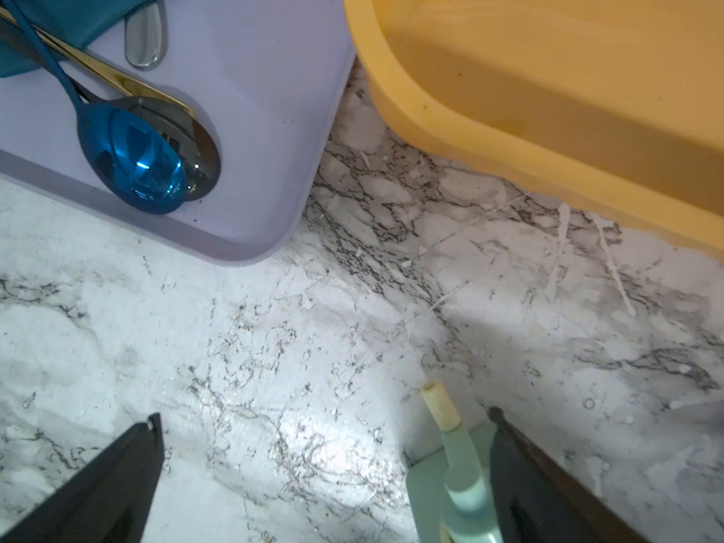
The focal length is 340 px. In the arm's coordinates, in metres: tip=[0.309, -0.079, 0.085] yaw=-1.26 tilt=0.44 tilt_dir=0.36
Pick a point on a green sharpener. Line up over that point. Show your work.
Green sharpener: at (460, 486)
Spot straight below the gripper: (320, 345)
Offset right in the image ≈ 0.048 m
Offset up in the image ≈ -0.028 m
Image right, in the arm's axes = (cos(yaw), sin(yaw)) = (cos(-1.26), sin(-1.26)) = (0.306, -0.952)
Image up, in the arm's axes = (-sin(yaw), cos(yaw)) = (0.952, 0.306)
Move = offset right · image right + offset up · image up = 0.048 · (0.306, -0.952) + (-0.028) · (0.952, 0.306) = (-0.012, -0.054) m
Goal = tip + move = (0.309, -0.079) + (-0.012, -0.054) = (0.297, -0.133) m
Distance to move = √((-0.012)² + (-0.054)²) = 0.055 m
Already lined up (within 0.02 m)? 0.055 ≥ 0.02, so no
